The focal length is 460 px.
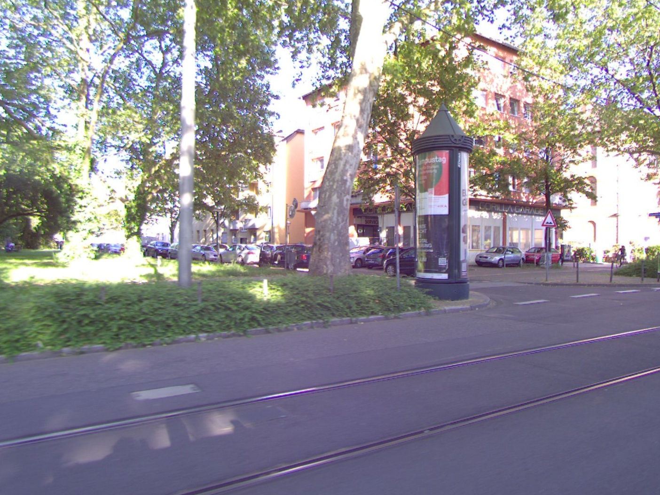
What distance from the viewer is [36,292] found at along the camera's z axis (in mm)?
7575

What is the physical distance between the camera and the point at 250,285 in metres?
9.83

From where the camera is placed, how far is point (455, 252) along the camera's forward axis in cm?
1275

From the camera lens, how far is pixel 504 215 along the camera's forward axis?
1421 inches

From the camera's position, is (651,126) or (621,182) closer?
(651,126)

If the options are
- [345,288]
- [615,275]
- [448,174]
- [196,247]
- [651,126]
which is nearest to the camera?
[345,288]

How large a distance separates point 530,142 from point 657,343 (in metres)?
26.9

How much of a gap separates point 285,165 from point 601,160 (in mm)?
33272

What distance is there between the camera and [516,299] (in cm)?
1301

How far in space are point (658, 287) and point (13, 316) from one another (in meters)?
18.6

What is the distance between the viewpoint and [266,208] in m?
54.1

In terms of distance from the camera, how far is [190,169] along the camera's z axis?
9879 millimetres

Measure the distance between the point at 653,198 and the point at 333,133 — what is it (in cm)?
5170

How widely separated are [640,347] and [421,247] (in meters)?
6.56

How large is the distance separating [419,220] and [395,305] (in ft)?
11.1

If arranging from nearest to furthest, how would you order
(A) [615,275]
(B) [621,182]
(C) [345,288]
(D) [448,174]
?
(C) [345,288]
(D) [448,174]
(A) [615,275]
(B) [621,182]

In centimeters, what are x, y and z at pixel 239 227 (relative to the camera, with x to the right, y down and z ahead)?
(-1159, -248, 5858)

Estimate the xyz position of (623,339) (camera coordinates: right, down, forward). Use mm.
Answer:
(4697, 1410, 7569)

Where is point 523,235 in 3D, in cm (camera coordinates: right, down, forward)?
(1750, -108, 4235)

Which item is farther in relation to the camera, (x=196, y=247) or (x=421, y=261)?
(x=196, y=247)

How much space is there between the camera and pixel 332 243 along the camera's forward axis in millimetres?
12088

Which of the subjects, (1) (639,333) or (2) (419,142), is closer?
(1) (639,333)

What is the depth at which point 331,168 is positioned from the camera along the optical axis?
12.3m
